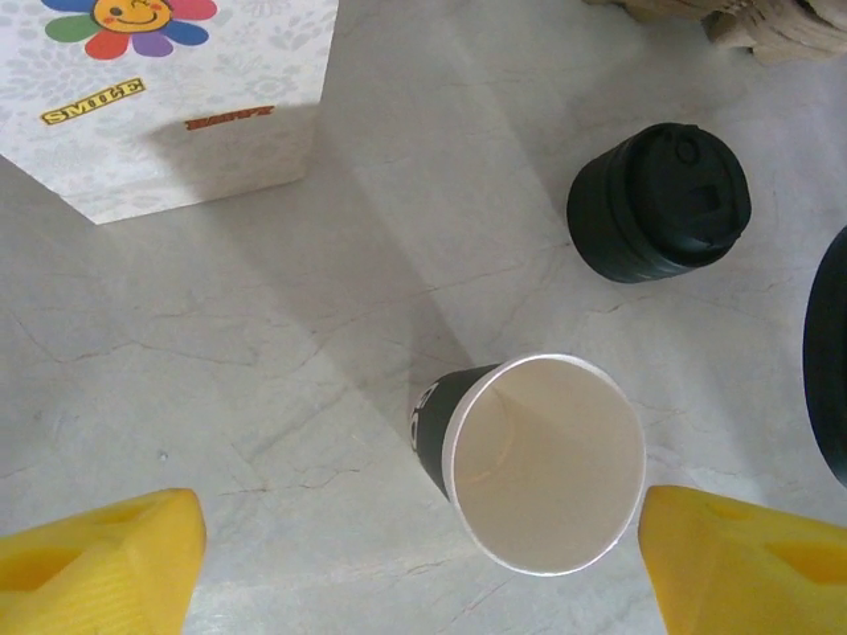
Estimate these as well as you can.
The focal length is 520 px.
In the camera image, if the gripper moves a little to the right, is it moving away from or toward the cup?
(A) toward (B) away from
(A)
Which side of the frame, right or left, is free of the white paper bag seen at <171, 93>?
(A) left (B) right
(B)
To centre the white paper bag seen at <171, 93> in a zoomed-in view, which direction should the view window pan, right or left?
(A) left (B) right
(A)
